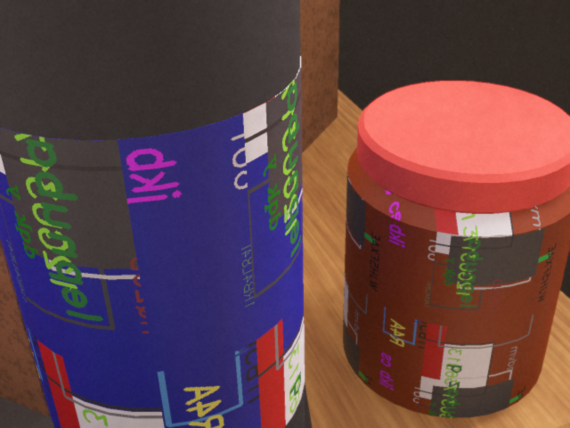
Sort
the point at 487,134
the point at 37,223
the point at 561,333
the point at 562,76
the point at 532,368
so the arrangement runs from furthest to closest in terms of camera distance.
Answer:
1. the point at 562,76
2. the point at 561,333
3. the point at 532,368
4. the point at 487,134
5. the point at 37,223

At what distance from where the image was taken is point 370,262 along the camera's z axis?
267mm

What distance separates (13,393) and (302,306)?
0.140 meters

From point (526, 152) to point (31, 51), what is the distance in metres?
0.161

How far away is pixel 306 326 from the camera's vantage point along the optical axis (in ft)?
1.114

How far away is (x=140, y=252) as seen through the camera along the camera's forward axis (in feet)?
0.580

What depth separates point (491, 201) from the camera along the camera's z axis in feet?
0.773

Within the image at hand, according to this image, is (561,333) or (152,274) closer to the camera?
(152,274)

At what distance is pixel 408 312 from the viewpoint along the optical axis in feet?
0.868

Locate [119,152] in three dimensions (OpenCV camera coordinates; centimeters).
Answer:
(-3.6, -1.3, 16.2)

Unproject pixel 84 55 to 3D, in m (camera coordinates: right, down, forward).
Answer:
(-0.041, -0.032, 0.150)

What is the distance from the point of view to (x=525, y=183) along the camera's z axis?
0.233m

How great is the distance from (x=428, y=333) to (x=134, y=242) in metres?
0.131

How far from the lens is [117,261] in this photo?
0.178 metres

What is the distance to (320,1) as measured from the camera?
1.473ft

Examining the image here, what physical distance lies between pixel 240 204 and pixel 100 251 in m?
0.035

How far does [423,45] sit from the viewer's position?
0.874 m

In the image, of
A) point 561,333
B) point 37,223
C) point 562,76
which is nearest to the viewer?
point 37,223

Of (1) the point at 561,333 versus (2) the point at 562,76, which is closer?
(1) the point at 561,333

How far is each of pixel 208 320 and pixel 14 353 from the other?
0.126m

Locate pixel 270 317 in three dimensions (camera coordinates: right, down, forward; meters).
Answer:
(-0.004, 0.029, 0.209)

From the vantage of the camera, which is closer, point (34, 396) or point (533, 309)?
point (533, 309)
